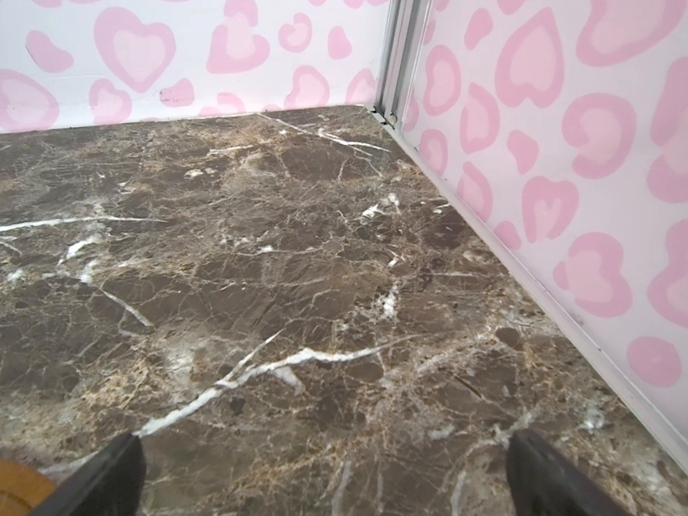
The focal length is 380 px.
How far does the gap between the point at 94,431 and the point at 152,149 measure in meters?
0.245

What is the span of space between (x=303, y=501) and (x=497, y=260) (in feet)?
0.688

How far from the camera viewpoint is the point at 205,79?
1.333ft

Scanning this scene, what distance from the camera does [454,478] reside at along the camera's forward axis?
0.625 ft

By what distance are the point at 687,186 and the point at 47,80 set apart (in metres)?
0.533

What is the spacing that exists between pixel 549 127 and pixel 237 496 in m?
0.336

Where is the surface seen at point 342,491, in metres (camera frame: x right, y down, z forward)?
(-0.001, 0.100, 0.179)

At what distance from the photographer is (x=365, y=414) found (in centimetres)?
20.4

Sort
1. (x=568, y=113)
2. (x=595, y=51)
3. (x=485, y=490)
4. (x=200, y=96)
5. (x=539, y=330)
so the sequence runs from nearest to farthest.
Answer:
(x=485, y=490)
(x=539, y=330)
(x=595, y=51)
(x=568, y=113)
(x=200, y=96)

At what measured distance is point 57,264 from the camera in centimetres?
24.0

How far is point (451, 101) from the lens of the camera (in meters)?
0.422

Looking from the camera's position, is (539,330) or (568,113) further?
(568,113)

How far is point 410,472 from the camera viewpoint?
0.620 ft

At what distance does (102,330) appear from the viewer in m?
0.213

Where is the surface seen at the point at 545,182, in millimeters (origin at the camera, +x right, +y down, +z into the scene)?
(175, -62, 336)

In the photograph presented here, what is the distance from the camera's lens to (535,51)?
319 millimetres

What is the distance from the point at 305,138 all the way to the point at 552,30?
0.229m

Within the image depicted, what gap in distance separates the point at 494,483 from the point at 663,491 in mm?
86

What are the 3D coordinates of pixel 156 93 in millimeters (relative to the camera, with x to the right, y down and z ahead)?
(-206, -169, 395)

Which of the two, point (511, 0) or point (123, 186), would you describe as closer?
point (123, 186)

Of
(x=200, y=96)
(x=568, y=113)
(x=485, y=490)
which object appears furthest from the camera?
(x=200, y=96)

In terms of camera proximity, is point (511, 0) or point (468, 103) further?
point (468, 103)

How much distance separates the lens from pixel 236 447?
7.25 inches
